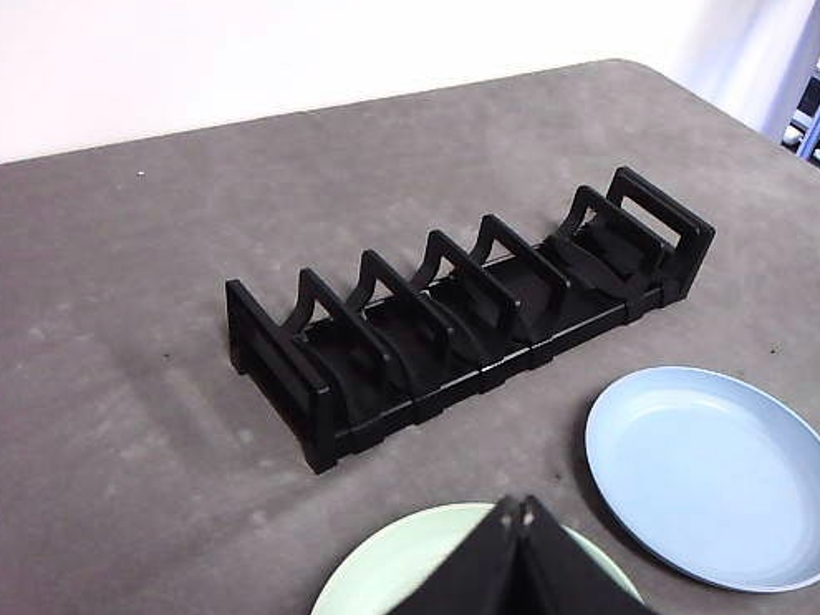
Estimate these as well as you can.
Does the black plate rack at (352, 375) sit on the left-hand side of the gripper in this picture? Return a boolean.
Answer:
True
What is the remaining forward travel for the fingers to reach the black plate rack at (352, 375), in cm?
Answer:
37.5 cm.
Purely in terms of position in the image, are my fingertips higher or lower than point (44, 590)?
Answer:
Higher.
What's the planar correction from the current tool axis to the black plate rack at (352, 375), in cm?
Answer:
11.6 cm to the left; 11.6 cm down.
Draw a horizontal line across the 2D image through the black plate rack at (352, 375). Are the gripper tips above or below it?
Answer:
Below.
